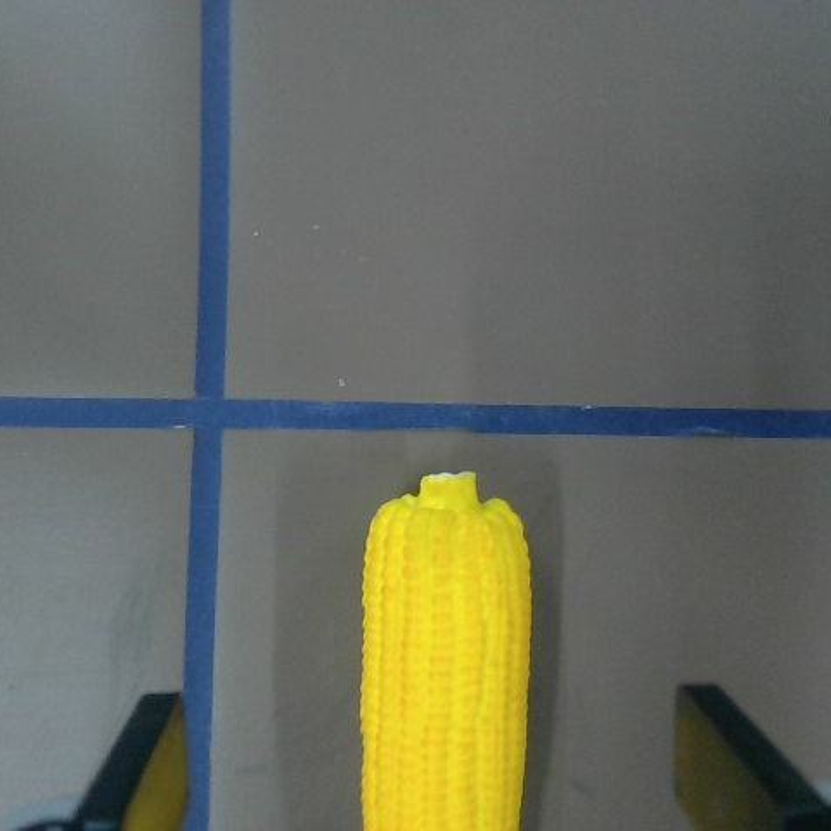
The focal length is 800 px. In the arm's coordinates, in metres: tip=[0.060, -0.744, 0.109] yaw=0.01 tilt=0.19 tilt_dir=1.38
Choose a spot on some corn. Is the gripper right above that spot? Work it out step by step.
Corn: at (449, 566)
Going straight down, the gripper lands at: (400, 640)
Gap right in the image: about 0.014 m
Gap up in the image: about 0.021 m
Image right, in the arm's axes = (cos(yaw), sin(yaw)) = (cos(0.01), sin(0.01)) = (1.000, 0.010)
Image up, in the arm's axes = (-sin(yaw), cos(yaw)) = (-0.010, 1.000)
Move = gap right * image right + gap up * image up = 0.014 * (1.000, 0.010) + 0.021 * (-0.010, 1.000) = (0.014, 0.021) m
New position = tip + move = (0.060, -0.744) + (0.014, 0.021) = (0.074, -0.723) m
Distance to move = sqrt(0.014^2 + 0.021^2) = 0.025 m
Lined up (within 0.02 m)? 0.025 >= 0.02, so no
